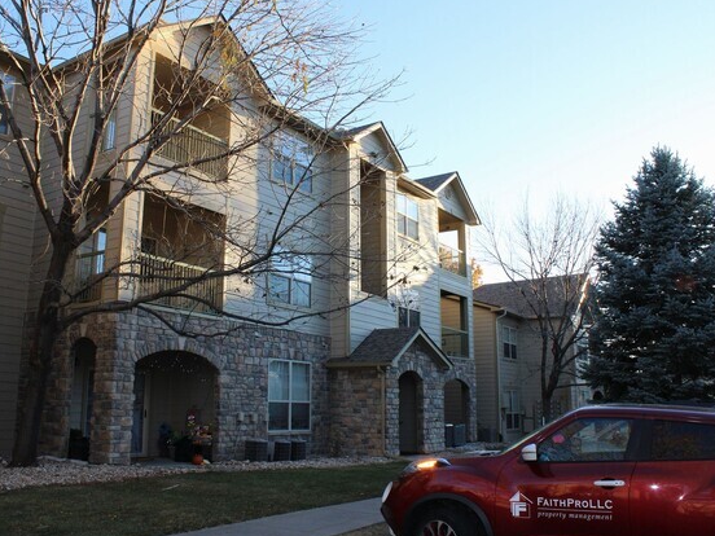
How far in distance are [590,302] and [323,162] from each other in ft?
30.8

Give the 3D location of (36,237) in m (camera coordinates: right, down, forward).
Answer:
(-7.57, -0.72, 16.63)

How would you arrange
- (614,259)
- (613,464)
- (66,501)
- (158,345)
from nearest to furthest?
(613,464)
(66,501)
(158,345)
(614,259)

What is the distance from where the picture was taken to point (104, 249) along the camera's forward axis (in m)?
16.1

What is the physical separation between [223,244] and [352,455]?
758 centimetres

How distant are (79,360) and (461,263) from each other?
52.2 feet

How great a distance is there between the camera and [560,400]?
116 ft

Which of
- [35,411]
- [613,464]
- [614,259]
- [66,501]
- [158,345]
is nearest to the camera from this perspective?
[613,464]

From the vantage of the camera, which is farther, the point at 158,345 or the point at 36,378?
the point at 158,345

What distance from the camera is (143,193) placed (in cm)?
1546

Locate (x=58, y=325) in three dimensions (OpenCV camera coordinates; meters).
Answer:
(-5.41, 1.04, 12.77)

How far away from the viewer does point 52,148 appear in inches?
673

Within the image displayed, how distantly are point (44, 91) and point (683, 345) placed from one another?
1504cm

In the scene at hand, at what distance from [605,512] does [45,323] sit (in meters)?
10.4

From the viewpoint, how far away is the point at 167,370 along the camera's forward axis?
58.4 feet

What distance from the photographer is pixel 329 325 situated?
2090 cm

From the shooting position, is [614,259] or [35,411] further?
[614,259]

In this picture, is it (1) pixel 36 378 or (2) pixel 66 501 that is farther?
(1) pixel 36 378

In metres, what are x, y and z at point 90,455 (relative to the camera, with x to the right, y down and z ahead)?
(-5.40, 3.78, 14.26)

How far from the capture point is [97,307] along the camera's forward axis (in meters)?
12.6

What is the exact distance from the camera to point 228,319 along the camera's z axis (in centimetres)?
1731

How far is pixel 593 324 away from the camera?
19.2m

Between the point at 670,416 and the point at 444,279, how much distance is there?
66.8 feet
